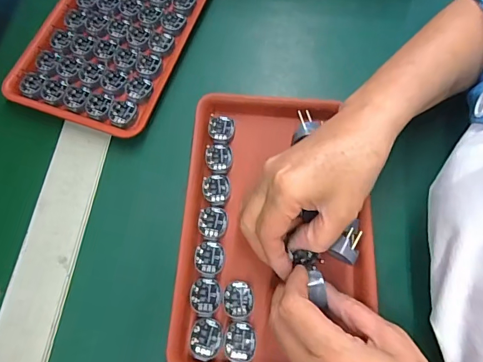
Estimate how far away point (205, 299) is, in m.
0.32
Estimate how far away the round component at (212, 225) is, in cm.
34.9
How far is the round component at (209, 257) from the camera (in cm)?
33.7
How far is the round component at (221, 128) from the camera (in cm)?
38.7
